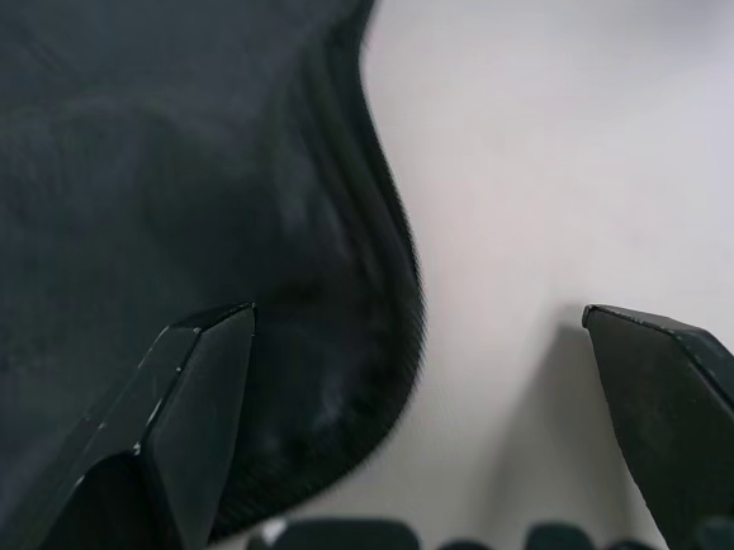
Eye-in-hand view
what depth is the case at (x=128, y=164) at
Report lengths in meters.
Close to 0.124 meters.
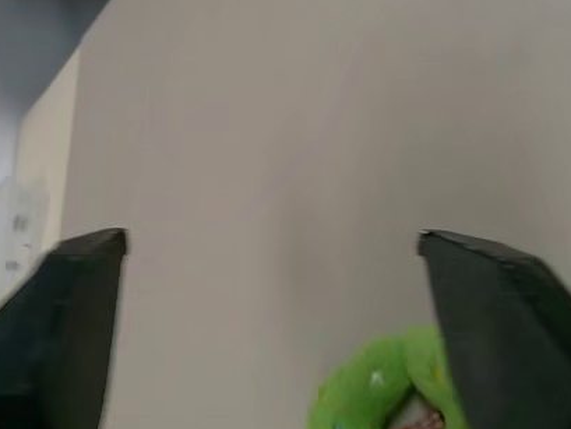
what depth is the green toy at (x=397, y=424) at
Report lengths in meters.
Close to 0.200 meters.
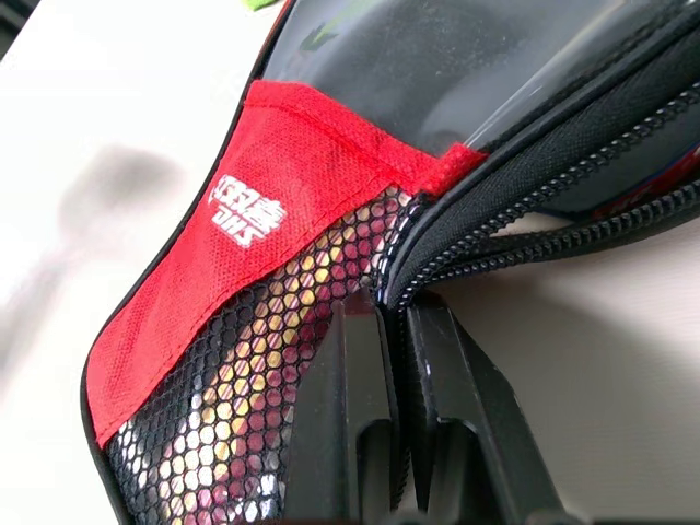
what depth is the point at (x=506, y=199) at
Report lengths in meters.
Close to 0.071 meters.
